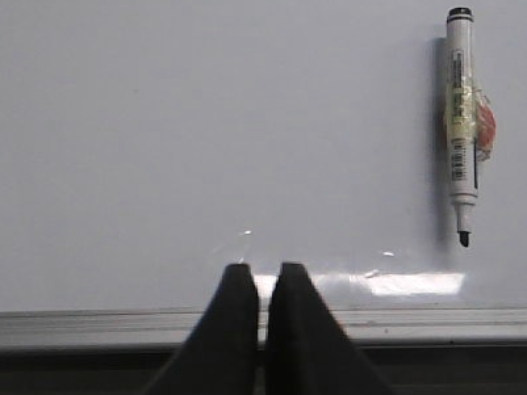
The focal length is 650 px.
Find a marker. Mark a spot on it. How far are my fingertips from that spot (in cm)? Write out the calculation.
Where the fingertips would meet: pixel (263, 309), depth ≈ 11.6 cm
Marker: pixel (463, 125), depth ≈ 35.0 cm
Ahead = object depth - fingertip depth = 35.0 - 11.6 = 23.4 cm
Right of the fingertips ≈ 10.7 cm
Down from the fingertips ≈ -3.3 cm
Distance = √(ahead² + right² + down²) = √(23.4² + 10.7² + (-3.3)²) = 25.9 cm
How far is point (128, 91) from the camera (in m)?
0.368
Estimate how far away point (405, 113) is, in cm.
37.6
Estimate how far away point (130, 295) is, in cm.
33.3
